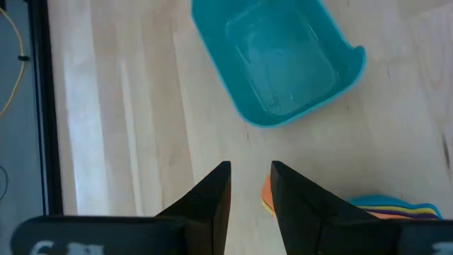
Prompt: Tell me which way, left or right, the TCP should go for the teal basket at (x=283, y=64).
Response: right

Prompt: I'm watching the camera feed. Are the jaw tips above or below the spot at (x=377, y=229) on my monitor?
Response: above

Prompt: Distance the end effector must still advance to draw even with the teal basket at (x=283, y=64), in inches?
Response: 6.0 inches

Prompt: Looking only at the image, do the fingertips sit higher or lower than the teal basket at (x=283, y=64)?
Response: lower

